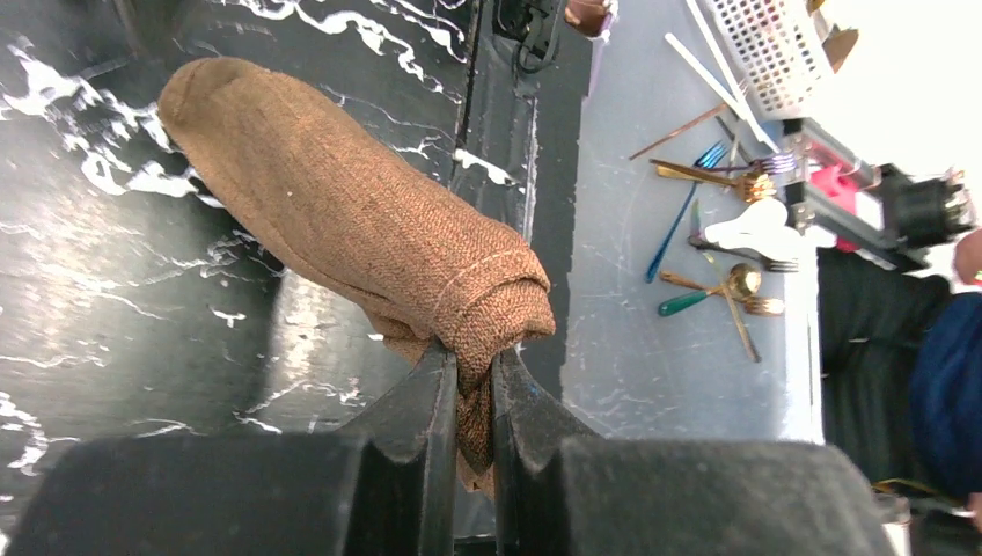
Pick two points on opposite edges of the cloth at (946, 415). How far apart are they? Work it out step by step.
Real span ≈ 28.6 cm
Edge pixels: (946, 311), (946, 491)
Apparent span = 491 - 311 = 180 px
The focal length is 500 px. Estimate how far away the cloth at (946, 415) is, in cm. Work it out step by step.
Distance from the camera = focal length × real span / apparent span = 500 × 28.6 / 180 = 79.4 cm
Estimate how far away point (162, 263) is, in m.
0.275
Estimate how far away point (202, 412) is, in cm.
27.7
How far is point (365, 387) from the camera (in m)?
0.330
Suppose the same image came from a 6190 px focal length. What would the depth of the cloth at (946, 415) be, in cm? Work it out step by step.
Distance from the camera = focal length × real span / apparent span = 6190 × 28.6 / 180 = 983.5 cm
